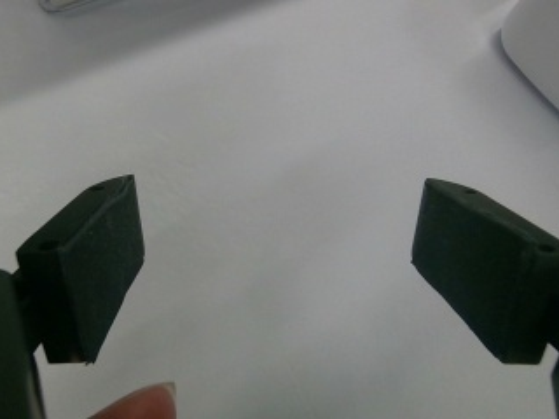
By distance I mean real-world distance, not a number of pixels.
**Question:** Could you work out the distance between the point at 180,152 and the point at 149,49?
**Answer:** 6.6 cm

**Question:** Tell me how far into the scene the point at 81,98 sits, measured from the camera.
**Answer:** 18.4 cm

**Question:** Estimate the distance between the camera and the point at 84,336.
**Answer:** 7.4 cm

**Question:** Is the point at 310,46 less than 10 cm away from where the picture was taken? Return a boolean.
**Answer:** false

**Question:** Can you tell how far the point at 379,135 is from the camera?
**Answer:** 20.2 cm

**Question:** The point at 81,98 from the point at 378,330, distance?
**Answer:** 17.9 cm

